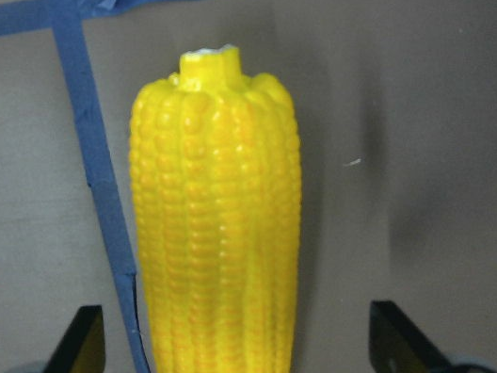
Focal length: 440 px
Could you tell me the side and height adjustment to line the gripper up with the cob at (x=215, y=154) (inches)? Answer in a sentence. The move is 0.3 inches left and 2.5 inches up.
